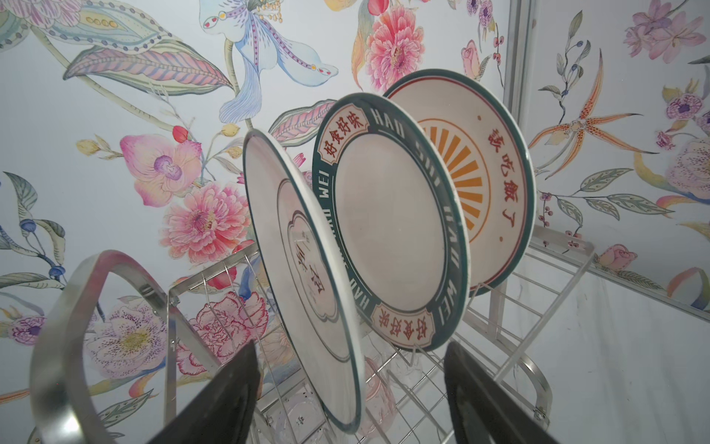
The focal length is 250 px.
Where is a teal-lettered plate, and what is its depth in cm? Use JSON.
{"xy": [383, 185], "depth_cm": 20.9}
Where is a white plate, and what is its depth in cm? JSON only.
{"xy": [304, 267], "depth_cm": 20.4}
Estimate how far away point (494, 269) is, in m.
0.198
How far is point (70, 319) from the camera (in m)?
0.127
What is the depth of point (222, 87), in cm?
32.9
